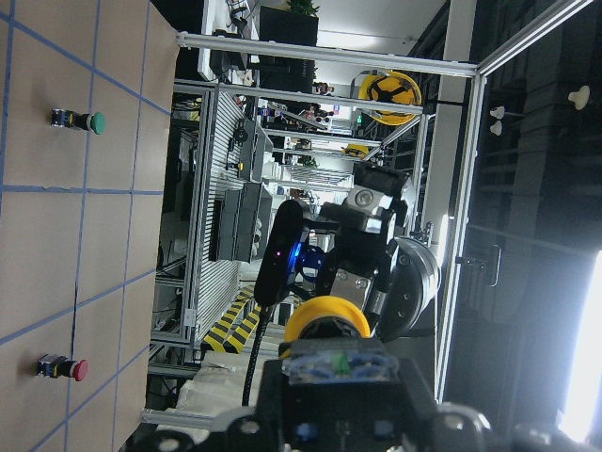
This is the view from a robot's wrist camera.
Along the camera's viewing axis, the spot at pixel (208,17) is 197.4 centimeters out.
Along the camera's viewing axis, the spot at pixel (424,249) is 43.4 centimeters out.
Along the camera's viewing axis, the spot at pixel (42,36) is 69.8 centimeters out.
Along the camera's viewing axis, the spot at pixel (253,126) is 253.0 centimeters out.
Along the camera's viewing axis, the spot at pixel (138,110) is 111.1 centimeters out.
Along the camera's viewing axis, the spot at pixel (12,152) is 66.2 centimeters out.
